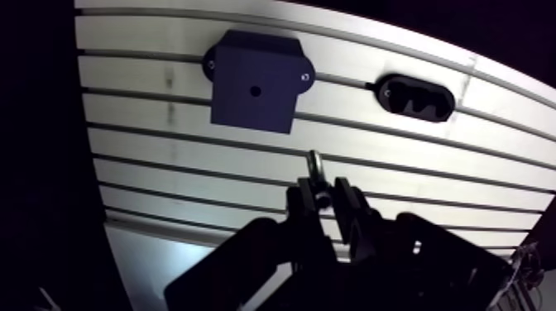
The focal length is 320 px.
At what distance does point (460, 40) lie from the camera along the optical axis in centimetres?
29.4

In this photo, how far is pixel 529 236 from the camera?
0.48 meters

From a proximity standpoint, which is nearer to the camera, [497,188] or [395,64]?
[395,64]

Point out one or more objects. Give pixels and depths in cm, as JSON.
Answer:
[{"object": "dark block", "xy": [251, 103], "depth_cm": 27.7}, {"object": "table", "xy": [463, 169], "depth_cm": 39.0}]

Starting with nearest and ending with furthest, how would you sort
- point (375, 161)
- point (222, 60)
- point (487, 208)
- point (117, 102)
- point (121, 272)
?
point (222, 60), point (117, 102), point (375, 161), point (487, 208), point (121, 272)

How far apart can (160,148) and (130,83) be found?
0.305 feet

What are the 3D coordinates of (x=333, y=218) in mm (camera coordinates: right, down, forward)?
(98, 87, 448)

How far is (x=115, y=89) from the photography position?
0.35 m

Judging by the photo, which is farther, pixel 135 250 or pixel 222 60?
pixel 135 250

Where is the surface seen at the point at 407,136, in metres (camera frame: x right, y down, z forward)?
(0.177, -0.027, 0.369)

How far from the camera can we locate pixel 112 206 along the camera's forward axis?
0.45 metres

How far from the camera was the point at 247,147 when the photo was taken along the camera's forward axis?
0.39m

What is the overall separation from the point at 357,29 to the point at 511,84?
0.23 m

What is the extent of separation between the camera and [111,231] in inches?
18.44

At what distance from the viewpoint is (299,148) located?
38.3 centimetres

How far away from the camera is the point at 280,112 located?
0.28m

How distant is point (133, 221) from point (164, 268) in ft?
0.35

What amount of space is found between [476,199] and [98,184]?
58.8 centimetres
